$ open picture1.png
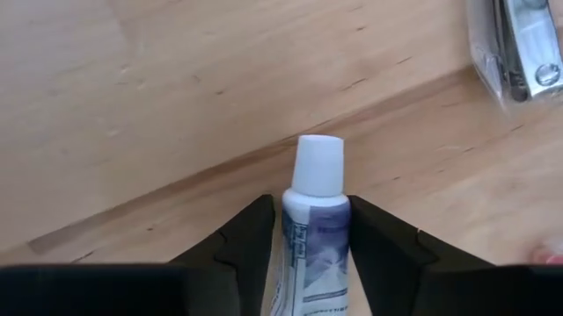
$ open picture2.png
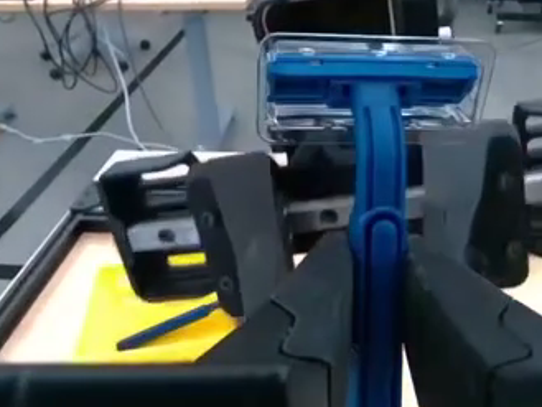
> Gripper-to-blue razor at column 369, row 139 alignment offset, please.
left: 0.2 centimetres, then up: 2.6 centimetres
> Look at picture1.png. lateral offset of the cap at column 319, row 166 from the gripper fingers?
right: 0.1 centimetres
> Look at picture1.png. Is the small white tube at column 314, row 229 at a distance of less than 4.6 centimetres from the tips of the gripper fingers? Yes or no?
yes
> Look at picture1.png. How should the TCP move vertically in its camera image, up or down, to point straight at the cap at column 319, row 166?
up
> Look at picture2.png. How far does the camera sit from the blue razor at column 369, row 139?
10.2 centimetres
